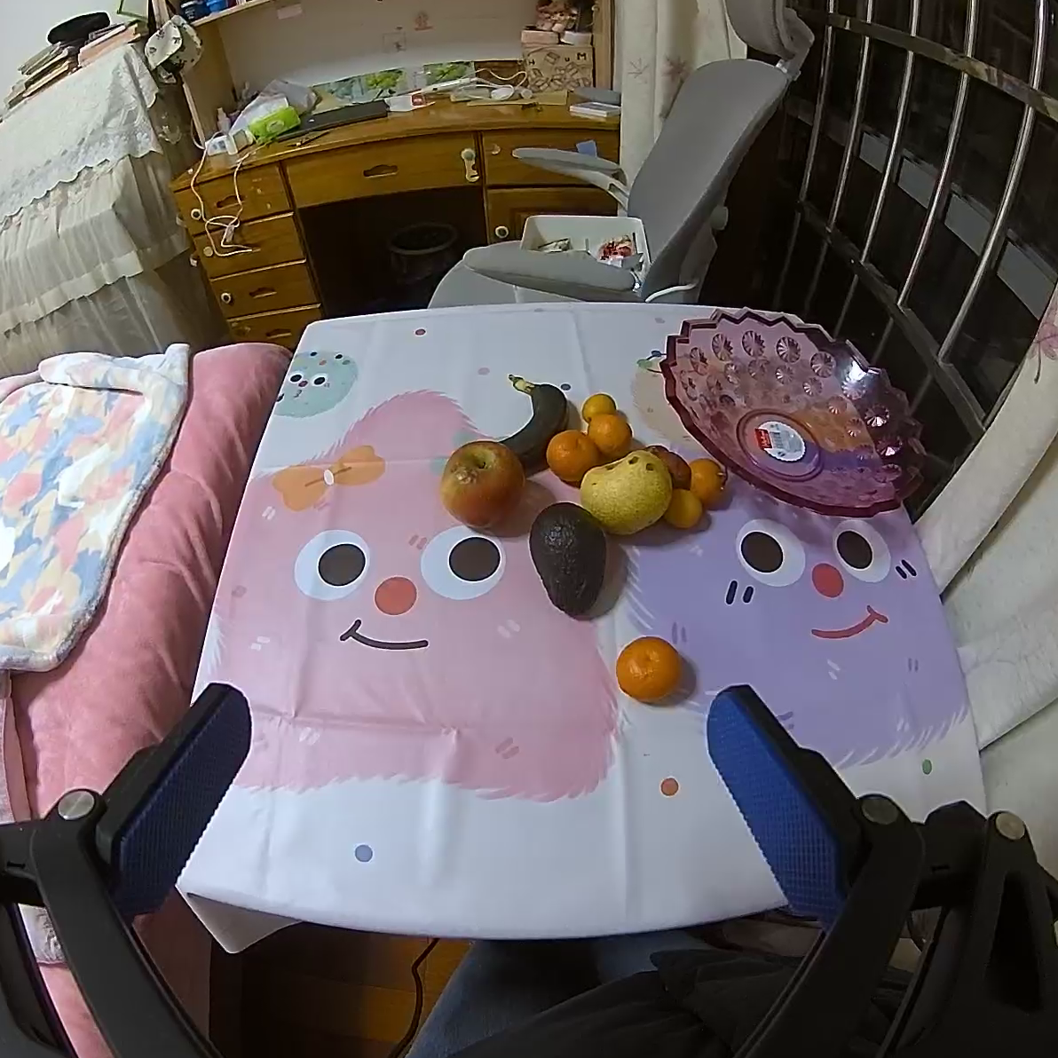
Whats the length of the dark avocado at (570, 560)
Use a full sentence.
Based on the photo, the length of the dark avocado at (570, 560) is estimated at 0.080 metres.
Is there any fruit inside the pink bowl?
No, the bowl has no fruit in it.
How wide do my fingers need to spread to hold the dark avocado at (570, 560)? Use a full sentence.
The dark avocado at (570, 560) is approximately 0.056 metres in width.
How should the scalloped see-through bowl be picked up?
Grip it gently but securely by the rim and keep it steady, since it may be breakable.
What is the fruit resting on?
A table with a cartoon-print tablecloth
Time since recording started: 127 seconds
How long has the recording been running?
127 seconds
